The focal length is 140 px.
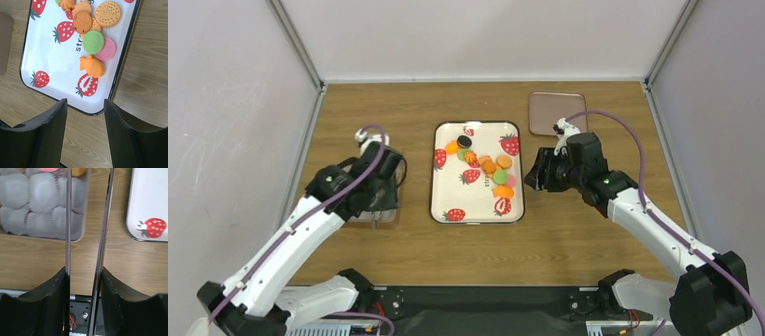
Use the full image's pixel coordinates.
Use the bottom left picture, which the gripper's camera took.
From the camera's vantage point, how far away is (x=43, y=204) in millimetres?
286

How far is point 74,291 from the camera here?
1.183ft

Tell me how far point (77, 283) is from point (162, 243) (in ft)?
0.751

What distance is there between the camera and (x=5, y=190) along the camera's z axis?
0.916 feet

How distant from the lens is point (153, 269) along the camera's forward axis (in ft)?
1.106

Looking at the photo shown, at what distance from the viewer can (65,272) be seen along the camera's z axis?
0.124 meters

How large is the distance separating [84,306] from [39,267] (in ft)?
0.522

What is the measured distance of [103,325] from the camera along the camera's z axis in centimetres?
37.7

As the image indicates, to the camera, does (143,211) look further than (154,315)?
Yes

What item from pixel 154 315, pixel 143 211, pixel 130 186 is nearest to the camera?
pixel 154 315

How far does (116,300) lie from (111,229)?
0.869 feet

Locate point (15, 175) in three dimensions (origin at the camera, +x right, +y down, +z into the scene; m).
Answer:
(-0.137, -0.152, 0.273)

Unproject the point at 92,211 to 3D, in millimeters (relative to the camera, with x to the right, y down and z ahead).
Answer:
(19, -92, 310)

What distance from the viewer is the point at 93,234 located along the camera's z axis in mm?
322

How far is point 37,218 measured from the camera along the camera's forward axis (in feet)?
0.969

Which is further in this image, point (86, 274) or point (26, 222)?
point (86, 274)

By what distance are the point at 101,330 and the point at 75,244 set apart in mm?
254
